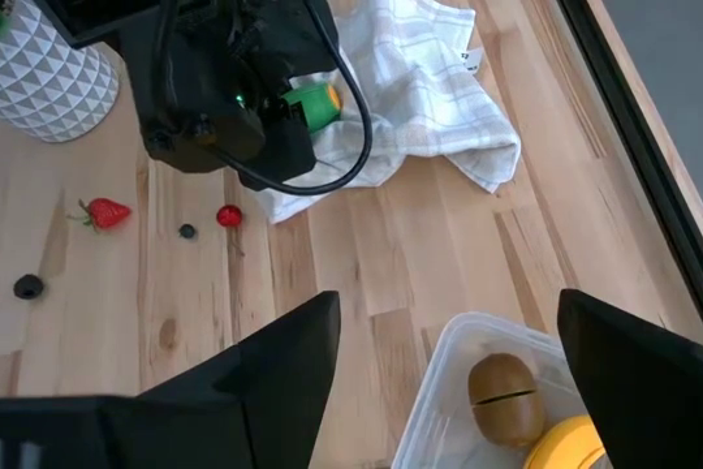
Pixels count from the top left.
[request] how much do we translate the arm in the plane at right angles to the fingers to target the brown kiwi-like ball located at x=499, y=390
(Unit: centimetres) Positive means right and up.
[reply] [5.1, -15.6]
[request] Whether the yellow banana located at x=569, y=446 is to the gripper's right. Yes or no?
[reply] Yes.
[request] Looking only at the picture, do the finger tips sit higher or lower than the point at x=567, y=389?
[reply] Higher.
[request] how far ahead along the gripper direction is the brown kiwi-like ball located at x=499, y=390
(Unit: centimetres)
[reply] 15.1
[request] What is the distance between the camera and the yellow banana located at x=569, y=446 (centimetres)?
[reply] 30.2
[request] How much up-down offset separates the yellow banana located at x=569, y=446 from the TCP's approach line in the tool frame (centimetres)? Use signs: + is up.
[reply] -19.2
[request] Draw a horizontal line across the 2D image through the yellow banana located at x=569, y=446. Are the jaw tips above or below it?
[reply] Above.
